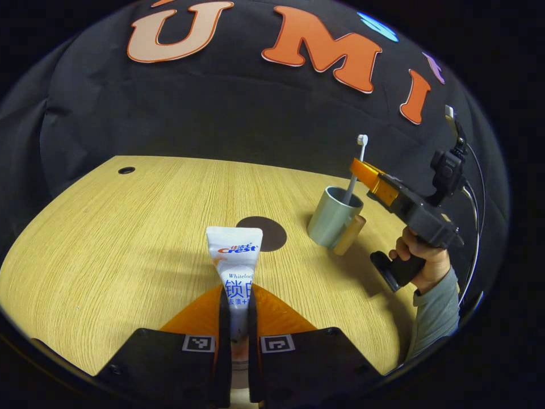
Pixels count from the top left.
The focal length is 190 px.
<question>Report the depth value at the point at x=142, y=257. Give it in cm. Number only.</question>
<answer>20.2</answer>
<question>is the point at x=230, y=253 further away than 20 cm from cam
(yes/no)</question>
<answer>No.</answer>
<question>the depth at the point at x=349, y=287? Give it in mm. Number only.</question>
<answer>271</answer>
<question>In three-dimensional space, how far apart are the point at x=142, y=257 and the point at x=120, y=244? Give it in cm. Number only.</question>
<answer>5.2</answer>
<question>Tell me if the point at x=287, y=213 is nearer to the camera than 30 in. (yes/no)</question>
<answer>Yes.</answer>
